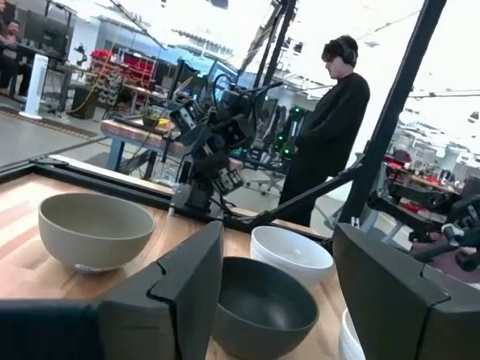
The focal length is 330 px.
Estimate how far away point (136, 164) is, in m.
2.125
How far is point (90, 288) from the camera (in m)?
0.410
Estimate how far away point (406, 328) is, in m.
0.067
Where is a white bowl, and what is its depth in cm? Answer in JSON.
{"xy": [307, 268], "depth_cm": 51.3}
